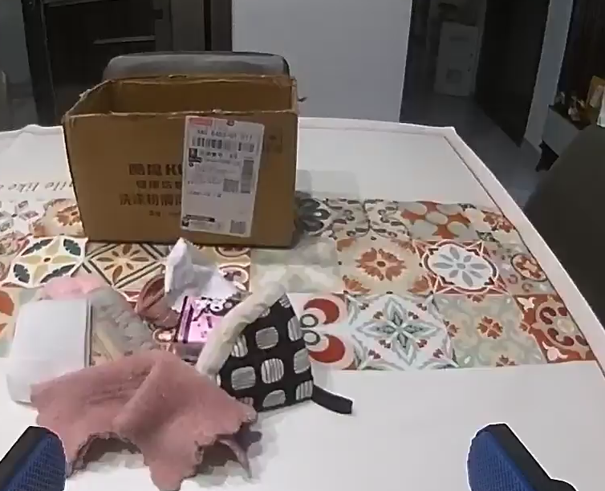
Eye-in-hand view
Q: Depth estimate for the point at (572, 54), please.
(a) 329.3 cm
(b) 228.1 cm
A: b
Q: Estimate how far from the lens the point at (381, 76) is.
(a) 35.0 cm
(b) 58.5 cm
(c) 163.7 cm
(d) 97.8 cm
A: c
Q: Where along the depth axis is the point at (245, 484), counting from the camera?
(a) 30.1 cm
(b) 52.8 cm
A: a
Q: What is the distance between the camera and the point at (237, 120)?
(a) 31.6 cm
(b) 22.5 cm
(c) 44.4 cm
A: c
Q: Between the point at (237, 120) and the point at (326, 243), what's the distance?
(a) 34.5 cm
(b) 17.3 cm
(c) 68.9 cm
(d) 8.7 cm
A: b
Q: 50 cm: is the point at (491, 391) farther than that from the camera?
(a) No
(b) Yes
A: a
